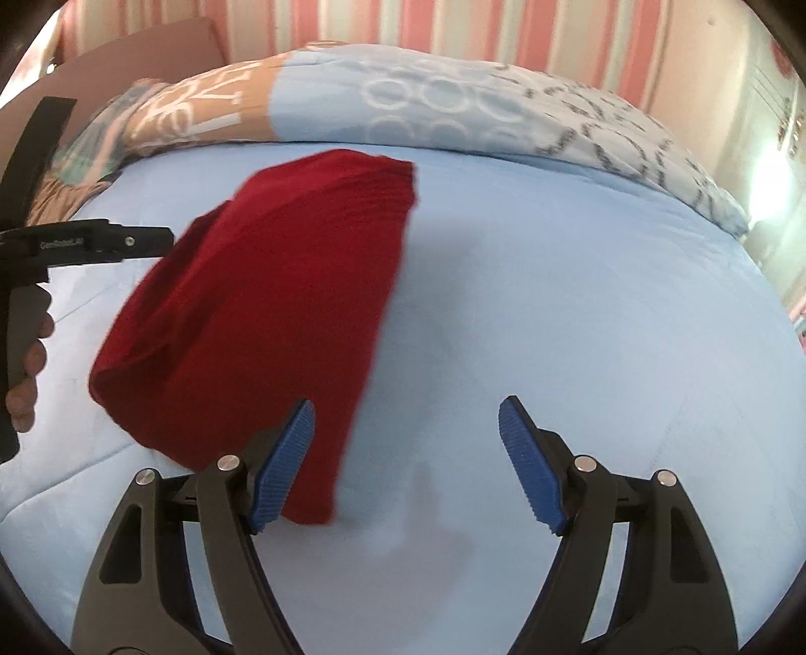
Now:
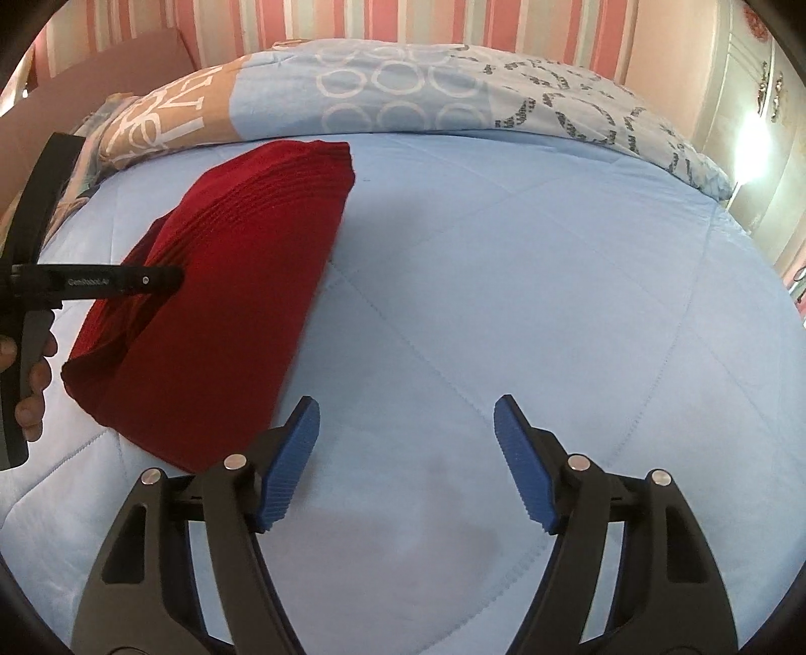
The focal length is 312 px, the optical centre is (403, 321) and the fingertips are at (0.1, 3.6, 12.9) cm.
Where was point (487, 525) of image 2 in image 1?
[513, 541]
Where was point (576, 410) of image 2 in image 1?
[610, 440]
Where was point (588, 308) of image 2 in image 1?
[622, 342]
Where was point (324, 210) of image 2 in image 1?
[390, 230]
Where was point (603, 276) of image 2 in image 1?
[635, 311]
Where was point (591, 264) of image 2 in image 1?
[624, 299]
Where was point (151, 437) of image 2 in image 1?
[185, 450]
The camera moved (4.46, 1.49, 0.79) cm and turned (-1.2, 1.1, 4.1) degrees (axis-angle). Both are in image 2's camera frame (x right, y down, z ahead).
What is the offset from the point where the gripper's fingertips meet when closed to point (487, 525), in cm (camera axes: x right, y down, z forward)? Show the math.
Match in image 1: (513, 541)
Lens distortion: too large to triangulate
Depth by eye ≈ 14.6 cm
Right of the camera ≈ 4.8 cm
Down from the camera ≈ 11.6 cm
From the fingertips = (right, down, depth) - fingertips = (4.8, 11.6, 14.6) - (0.1, 3.6, 12.9) = (4.7, 8.0, 1.7) cm
If I closed now, would that point be between the fingertips? no
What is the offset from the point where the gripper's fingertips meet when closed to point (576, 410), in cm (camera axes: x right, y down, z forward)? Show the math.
Match in image 1: (610, 440)
Lens distortion: too large to triangulate
Depth by eye ≈ 18.8 cm
Right of the camera ≈ 12.1 cm
Down from the camera ≈ 6.2 cm
From the fingertips = (right, down, depth) - fingertips = (12.1, 6.2, 18.8) - (0.1, 3.6, 12.9) = (12.0, 2.6, 5.9) cm
If I closed now, would that point be between the fingertips? no
